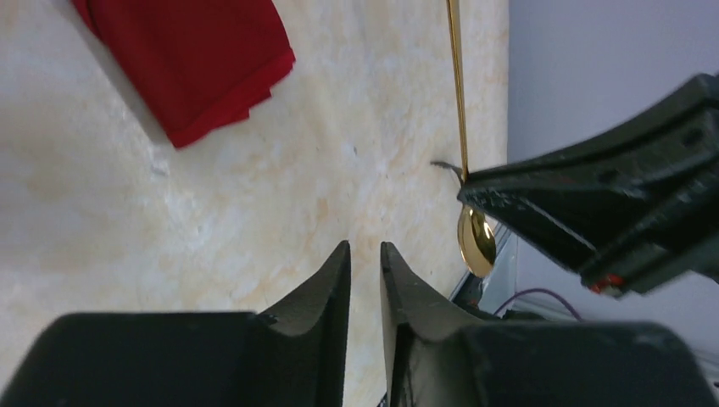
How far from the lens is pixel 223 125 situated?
0.19 m

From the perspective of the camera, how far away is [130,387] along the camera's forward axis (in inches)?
1.16

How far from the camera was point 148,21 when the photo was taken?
15.7 centimetres

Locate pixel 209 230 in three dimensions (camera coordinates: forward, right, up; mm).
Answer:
(212, -91, -15)

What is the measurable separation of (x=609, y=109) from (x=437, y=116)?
0.34m

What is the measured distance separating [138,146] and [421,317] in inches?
6.45

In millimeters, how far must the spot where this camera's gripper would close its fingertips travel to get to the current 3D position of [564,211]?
113

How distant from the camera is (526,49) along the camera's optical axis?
0.58 meters

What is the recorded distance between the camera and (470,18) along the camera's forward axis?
0.42 metres

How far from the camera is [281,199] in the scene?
0.25 metres

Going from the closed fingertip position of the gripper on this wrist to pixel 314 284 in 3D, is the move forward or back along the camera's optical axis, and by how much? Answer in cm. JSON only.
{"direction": "back", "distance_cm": 5.1}

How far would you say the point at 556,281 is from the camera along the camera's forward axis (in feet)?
2.58

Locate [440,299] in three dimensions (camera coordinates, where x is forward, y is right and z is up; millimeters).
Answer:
(89, 18, -23)

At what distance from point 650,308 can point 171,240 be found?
82.2 centimetres

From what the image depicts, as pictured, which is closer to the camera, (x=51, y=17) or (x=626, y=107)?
(x=51, y=17)

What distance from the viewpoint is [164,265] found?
0.640ft

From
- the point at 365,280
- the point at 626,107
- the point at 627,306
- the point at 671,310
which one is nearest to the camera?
the point at 365,280

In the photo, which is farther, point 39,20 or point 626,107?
point 626,107

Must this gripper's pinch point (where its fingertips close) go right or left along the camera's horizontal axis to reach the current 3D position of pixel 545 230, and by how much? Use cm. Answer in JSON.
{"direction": "right", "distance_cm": 10.1}

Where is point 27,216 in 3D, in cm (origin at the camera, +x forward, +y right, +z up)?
(14.6, -13.7, -0.5)

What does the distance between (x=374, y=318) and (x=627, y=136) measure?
28.7 cm

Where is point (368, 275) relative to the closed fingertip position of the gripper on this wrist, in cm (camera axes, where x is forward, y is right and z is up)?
(20.9, 0.3, -5.1)

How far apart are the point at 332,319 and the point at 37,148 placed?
149 millimetres

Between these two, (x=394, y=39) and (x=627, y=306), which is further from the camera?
(x=627, y=306)

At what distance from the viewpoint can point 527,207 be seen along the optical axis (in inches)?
7.85

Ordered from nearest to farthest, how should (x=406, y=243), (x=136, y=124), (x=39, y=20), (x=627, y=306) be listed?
(x=39, y=20) → (x=136, y=124) → (x=406, y=243) → (x=627, y=306)

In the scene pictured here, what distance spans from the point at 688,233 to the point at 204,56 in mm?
236
